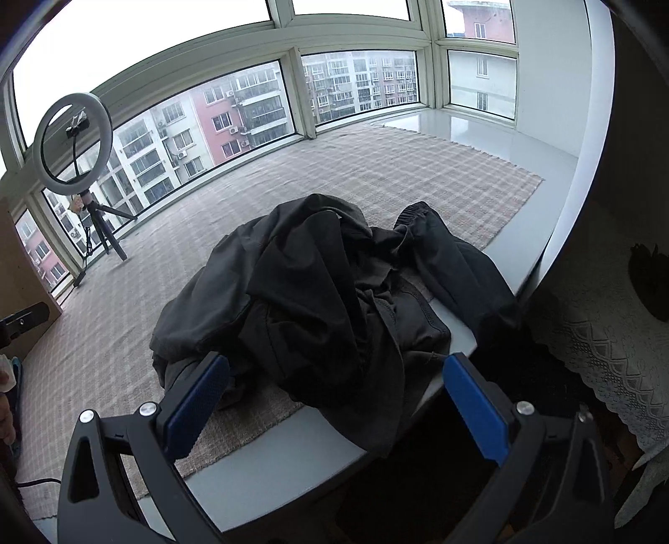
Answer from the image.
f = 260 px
Q: How far back from the lens is the surface at <437, 229> (mm)?
A: Roughly 300 mm
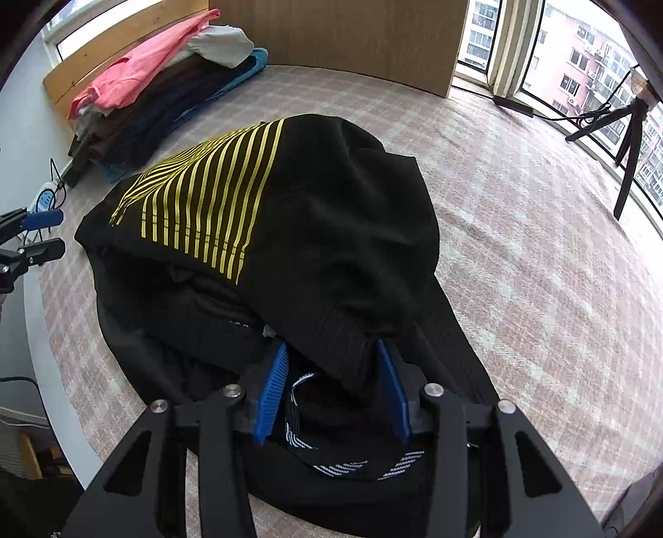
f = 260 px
Q: How far back from the lens is the surface at <383, 454> (mm)?
A: Roughly 103 mm
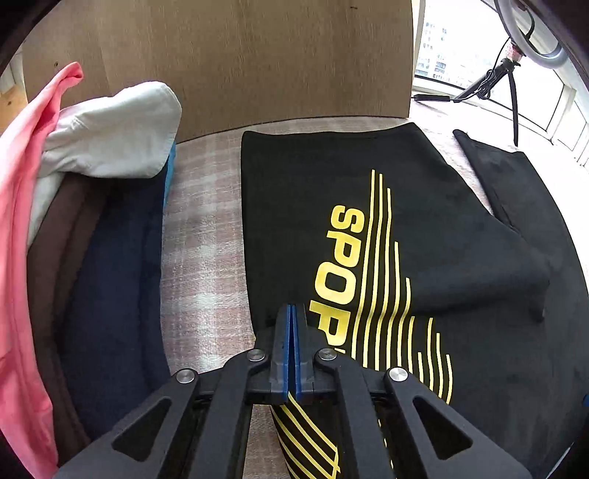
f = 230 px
Q: How far back from the lens is the surface at <388, 141> (mm)?
A: Roughly 227 mm
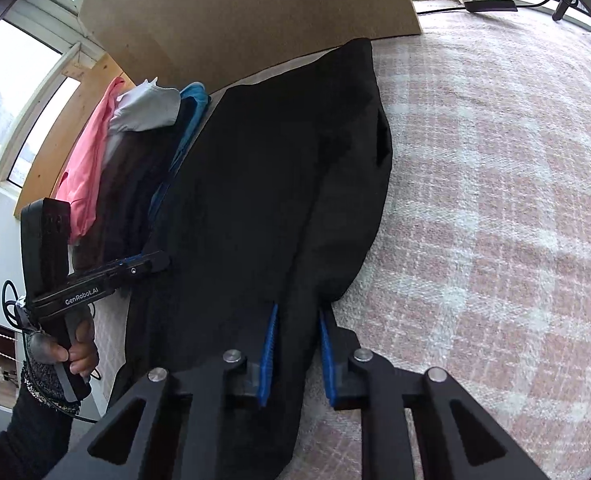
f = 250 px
Q: How far back from the lens is the surface at <499, 221> (mm)?
A: Roughly 93 mm
